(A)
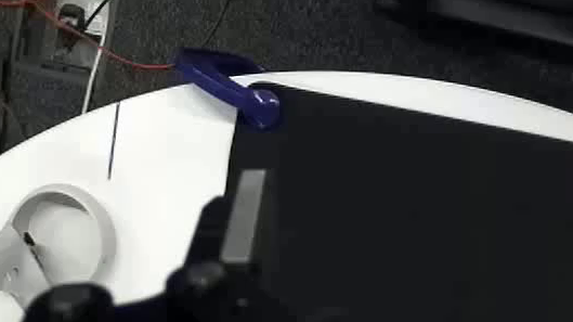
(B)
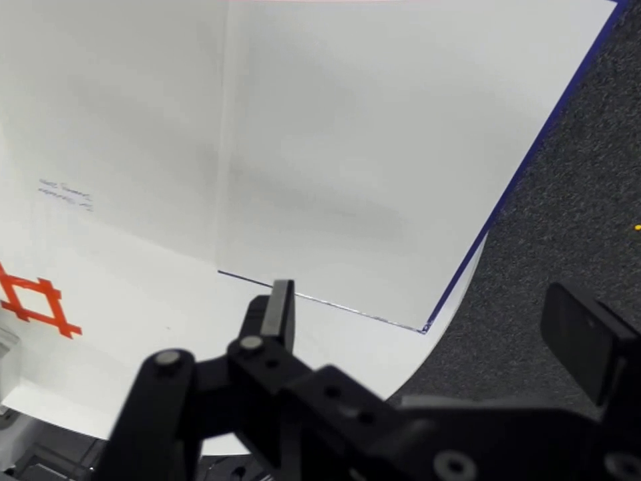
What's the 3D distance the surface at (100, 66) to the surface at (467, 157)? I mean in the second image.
23.7 cm
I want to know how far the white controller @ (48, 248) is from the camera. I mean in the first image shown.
65.8 cm
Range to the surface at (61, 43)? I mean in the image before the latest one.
149.6 cm
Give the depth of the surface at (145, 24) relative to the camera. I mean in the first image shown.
142.8 cm
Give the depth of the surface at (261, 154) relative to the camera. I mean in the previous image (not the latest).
58.9 cm
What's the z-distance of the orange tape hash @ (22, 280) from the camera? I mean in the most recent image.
54.9 cm
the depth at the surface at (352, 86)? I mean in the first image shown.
57.2 cm
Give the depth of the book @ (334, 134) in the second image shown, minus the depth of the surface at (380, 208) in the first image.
-27.4 cm
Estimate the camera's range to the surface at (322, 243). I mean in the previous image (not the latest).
58.1 cm
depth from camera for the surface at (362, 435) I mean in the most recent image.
7.8 cm
